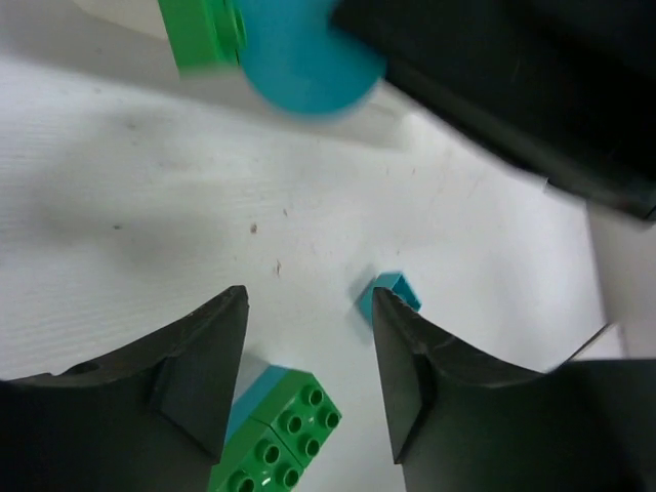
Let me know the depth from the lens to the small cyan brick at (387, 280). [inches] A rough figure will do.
about 11 inches
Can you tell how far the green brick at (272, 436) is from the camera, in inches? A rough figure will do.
about 7 inches
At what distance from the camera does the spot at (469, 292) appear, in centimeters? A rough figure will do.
about 37 centimeters
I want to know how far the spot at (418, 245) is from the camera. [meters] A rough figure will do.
about 0.32 meters
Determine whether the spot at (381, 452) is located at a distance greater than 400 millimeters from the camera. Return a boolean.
false
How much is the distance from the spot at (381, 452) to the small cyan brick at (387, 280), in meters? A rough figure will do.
about 0.12 meters
